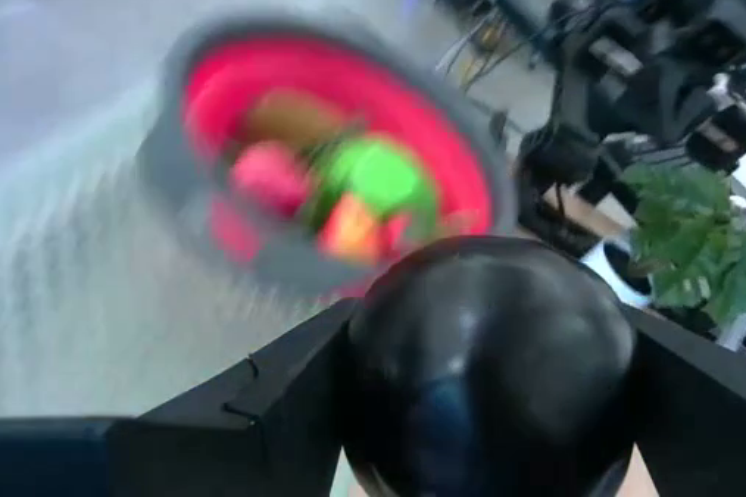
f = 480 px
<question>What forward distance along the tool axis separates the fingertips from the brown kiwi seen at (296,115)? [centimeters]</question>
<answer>18.3</answer>
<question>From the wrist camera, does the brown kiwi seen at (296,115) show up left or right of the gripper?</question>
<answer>left</answer>
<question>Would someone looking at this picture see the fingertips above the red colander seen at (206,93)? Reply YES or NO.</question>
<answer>NO</answer>
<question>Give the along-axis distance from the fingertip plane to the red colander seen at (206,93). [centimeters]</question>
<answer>16.5</answer>
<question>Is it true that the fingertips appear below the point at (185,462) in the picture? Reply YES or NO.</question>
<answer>NO</answer>
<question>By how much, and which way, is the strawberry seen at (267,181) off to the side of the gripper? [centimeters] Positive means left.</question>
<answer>8.3</answer>
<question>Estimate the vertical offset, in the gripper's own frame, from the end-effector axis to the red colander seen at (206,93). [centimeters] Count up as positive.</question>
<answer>4.1</answer>
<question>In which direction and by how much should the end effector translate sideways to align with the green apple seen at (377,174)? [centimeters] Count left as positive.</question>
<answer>4.3</answer>
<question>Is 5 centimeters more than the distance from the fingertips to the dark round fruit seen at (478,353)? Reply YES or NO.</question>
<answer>YES</answer>
